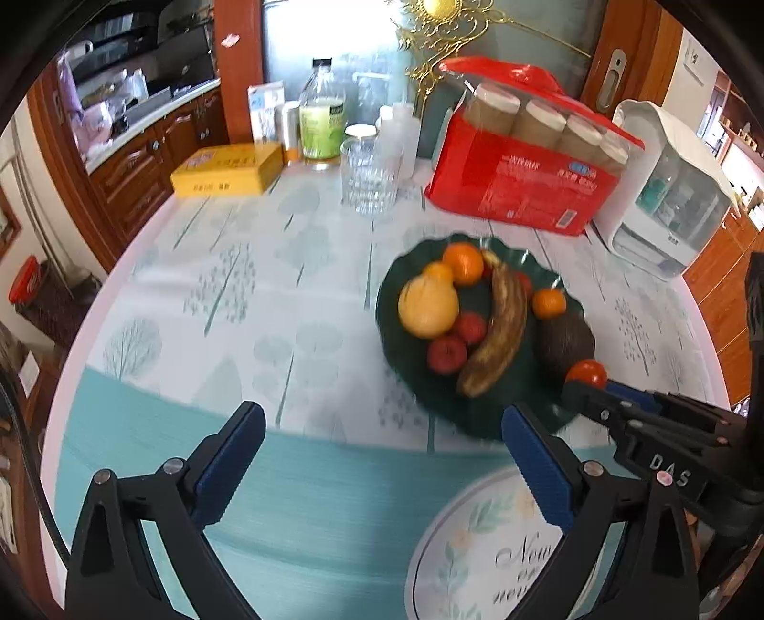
Is the yellow box @ (232, 169) more or less of a hazard to an arm working on the right side of the view than to one on the left?
=> less
If the camera were level and pointing due south, would the yellow box @ (232, 169) be toward the west or east?
=> east
Suppose a sheet of paper hides the photo's left half. Would most of the red paper-cup pack @ (526, 156) be hidden?
=> no
